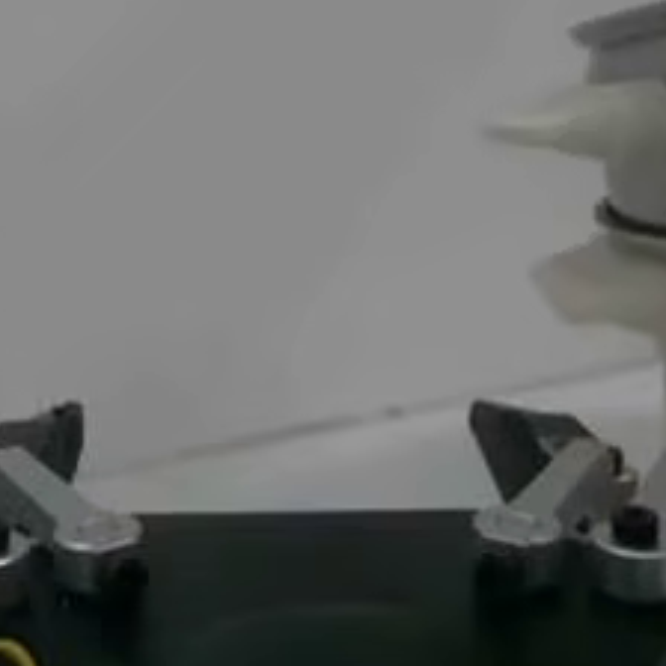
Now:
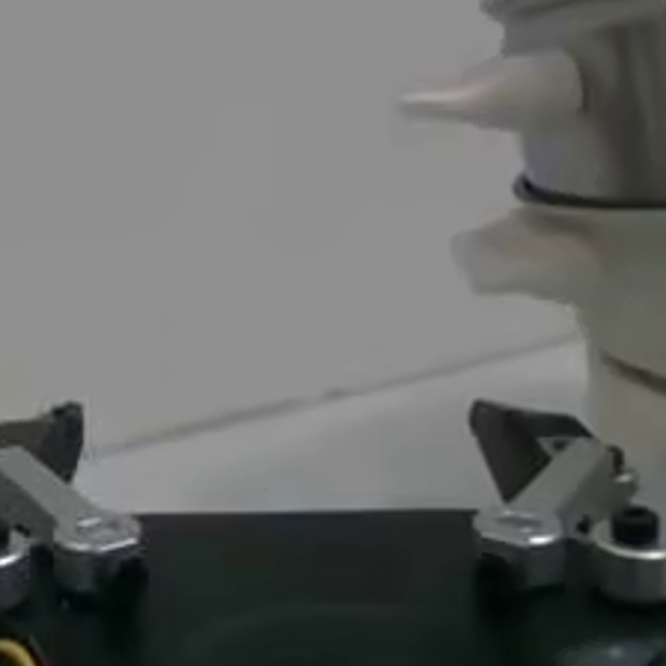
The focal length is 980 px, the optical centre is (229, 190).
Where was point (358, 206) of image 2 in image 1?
[419, 224]
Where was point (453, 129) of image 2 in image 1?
[517, 149]
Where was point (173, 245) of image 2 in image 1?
[234, 257]
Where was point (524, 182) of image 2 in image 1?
[608, 209]
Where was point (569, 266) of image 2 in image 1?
[653, 297]
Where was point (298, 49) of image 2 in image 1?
[364, 65]
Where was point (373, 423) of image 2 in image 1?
[430, 442]
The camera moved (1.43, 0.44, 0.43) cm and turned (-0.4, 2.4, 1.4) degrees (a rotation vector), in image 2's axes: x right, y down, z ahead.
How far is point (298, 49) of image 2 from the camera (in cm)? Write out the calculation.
Same point in image 1: (364, 65)
Lens distortion: small
Corrected for the turn = (364, 65) rotated by (0.4, -2.4, -1.4) degrees = (319, 56)
Parallax in x = 319 - 298 = 21 px
Pixels from centre = 319 - 229 = 90 px
Depth = (focal length * move right - pixels from centre * move ahead) / parallax = (980 * 1.43 - 90 * 0.43) / 21 = (1401.4 - 38.7) / 21 = 1362.7 / 21 = 64.9 cm
